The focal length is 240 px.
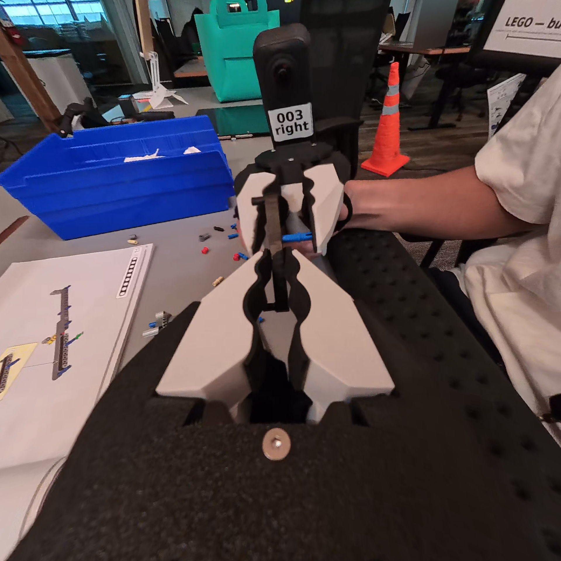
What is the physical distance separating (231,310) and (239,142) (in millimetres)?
707

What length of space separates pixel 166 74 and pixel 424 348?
520.1 centimetres

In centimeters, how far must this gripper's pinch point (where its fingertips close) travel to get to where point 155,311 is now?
19.3

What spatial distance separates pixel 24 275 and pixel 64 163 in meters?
0.239

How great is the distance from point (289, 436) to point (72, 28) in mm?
7576

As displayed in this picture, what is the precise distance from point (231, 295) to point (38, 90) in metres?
4.752

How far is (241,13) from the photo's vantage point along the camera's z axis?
853 mm

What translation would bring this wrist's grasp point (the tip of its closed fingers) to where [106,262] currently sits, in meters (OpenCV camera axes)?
(-0.242, -0.010, 0.175)

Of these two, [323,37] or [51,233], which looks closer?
[51,233]

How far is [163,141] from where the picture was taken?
47.6 centimetres

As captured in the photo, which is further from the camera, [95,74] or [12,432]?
[95,74]

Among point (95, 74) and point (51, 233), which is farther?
point (95, 74)

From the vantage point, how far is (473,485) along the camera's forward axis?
0.155ft

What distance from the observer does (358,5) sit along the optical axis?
844mm

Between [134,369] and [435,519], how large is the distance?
0.250ft

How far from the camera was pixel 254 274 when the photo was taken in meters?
0.111

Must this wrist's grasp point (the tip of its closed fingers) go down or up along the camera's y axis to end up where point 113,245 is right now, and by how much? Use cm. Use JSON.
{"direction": "up", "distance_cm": 3.9}

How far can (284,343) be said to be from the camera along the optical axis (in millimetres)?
237

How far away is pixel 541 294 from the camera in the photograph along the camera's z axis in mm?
239

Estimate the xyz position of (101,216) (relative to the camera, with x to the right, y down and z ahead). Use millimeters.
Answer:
(-273, -97, 360)

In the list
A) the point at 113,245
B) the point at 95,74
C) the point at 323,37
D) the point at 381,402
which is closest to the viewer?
the point at 381,402

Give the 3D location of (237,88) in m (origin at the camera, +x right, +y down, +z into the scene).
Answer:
(-0.184, -0.816, 0.998)

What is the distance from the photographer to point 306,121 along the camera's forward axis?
0.220 metres

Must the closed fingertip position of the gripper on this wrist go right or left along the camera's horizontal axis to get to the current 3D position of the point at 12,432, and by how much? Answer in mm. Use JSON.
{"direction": "left", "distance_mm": 215}

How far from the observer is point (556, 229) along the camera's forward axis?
24.4 cm

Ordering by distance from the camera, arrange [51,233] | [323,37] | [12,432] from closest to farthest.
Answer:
[12,432]
[51,233]
[323,37]

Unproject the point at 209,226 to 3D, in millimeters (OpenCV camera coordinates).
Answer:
(-115, -87, 383)
